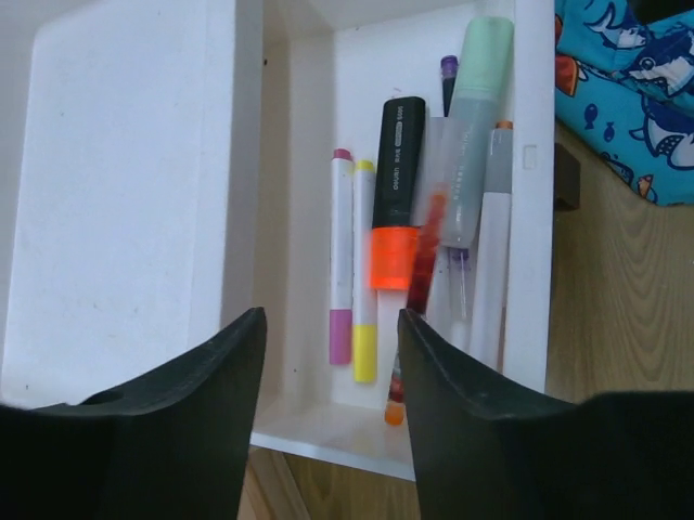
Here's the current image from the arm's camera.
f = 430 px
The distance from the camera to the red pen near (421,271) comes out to twenty-one centimetres.
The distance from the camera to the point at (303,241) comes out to twenty-six centimetres.
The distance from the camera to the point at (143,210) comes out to twenty-one centimetres.
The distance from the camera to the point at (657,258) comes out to thirty-one centimetres.
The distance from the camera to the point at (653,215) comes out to thirty-two centimetres.
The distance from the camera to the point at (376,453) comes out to seventeen centimetres.
